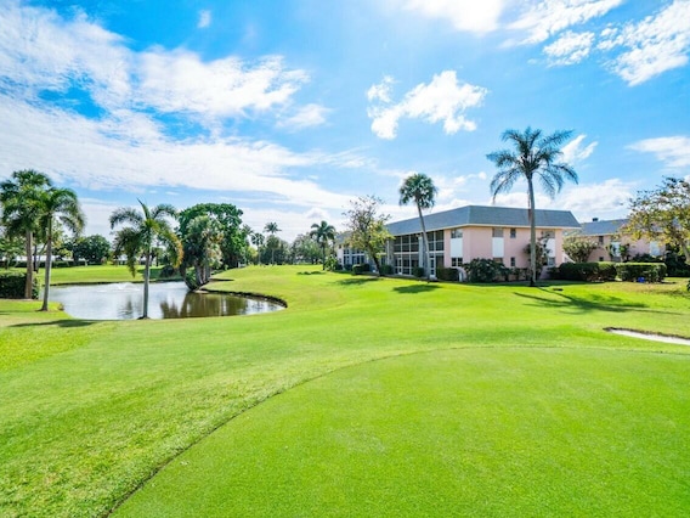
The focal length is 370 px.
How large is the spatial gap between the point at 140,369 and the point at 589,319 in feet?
55.8

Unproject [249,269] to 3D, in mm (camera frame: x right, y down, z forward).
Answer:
(-18830, 2085, 71929)

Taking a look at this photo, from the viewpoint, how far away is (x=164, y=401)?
6613 mm

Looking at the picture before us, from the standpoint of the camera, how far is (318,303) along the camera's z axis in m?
29.6

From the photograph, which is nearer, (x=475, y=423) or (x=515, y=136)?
(x=475, y=423)

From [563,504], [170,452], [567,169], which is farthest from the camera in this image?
[567,169]

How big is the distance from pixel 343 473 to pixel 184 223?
7512 cm

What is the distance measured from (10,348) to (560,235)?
4646 cm

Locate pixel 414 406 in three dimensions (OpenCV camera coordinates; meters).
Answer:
(1.12, 2.37, 5.90)

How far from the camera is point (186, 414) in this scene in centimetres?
601

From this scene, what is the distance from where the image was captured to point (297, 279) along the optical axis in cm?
4922

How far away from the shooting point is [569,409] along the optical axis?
5.71m

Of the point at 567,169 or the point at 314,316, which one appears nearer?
the point at 314,316

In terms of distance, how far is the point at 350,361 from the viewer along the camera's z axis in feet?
29.1

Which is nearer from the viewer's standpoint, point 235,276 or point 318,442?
point 318,442

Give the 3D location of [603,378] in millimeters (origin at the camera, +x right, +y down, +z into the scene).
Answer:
(4946, 2300, 7100)

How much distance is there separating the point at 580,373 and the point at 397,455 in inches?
198

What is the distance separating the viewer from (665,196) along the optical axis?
27.2m

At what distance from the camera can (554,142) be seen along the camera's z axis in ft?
92.2

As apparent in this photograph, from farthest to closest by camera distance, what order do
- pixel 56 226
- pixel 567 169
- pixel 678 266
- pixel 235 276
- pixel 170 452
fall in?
pixel 235 276 > pixel 678 266 > pixel 567 169 > pixel 56 226 > pixel 170 452

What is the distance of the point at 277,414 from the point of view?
5.74 meters

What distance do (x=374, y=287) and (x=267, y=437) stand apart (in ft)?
98.7

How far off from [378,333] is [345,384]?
6233 mm
